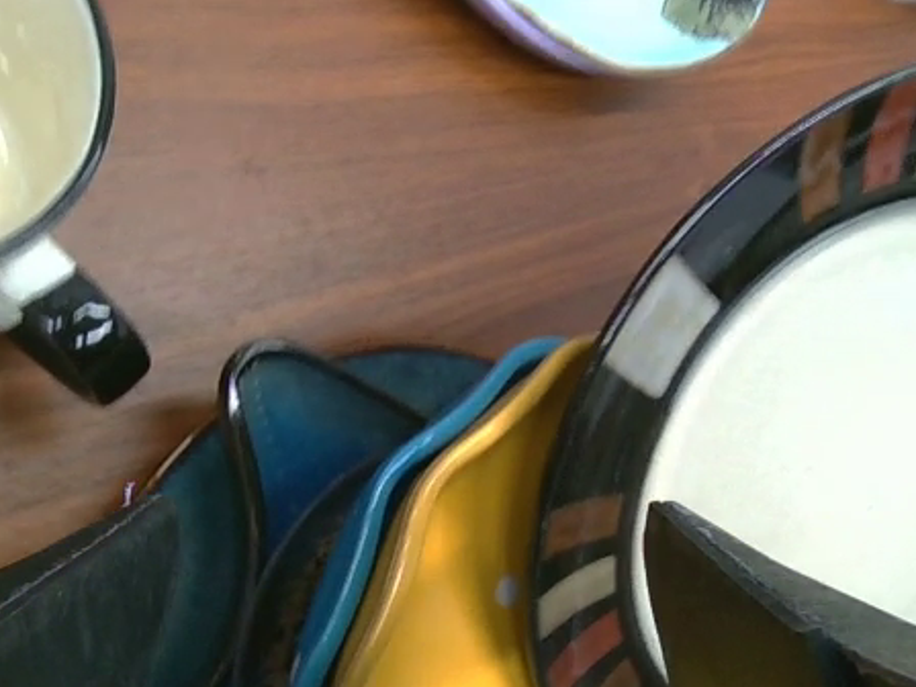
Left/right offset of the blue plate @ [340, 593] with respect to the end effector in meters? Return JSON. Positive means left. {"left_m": 0.016}
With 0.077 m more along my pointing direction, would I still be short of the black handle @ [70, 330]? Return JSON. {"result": false}
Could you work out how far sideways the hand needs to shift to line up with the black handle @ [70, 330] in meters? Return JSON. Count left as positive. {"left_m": 0.068}
